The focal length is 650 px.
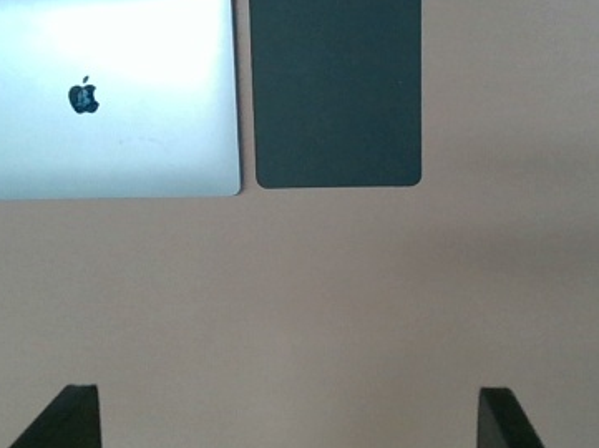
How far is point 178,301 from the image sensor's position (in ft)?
2.231

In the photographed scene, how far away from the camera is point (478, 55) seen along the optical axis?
597 millimetres

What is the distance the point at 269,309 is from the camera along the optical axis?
0.675 meters

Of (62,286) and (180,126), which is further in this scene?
(62,286)

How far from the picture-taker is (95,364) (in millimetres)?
705

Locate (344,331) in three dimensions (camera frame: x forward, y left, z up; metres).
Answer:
(0.674, -0.047, -0.110)

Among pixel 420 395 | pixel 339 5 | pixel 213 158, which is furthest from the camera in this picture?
pixel 420 395

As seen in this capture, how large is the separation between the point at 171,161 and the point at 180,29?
0.129m

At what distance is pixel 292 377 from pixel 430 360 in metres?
0.145

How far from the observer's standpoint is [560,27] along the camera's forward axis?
58.4cm

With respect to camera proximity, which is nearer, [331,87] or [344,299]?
[331,87]

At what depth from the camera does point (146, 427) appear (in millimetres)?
718

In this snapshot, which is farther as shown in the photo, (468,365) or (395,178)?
(468,365)

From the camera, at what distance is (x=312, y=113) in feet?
2.040

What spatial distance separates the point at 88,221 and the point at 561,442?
0.546 metres

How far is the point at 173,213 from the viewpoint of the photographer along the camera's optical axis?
0.658 m

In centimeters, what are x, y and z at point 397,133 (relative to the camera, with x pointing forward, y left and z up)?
(62.0, -9.6, 8.8)

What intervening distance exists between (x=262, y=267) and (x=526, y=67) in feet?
1.072

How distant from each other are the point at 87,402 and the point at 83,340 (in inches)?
22.90

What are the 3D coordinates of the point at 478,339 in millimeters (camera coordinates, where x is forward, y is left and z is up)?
(665, -185, -118)

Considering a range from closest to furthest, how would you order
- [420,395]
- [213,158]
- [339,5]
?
[339,5] → [213,158] → [420,395]

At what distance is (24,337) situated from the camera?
27.71 inches

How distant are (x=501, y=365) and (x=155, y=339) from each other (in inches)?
14.30
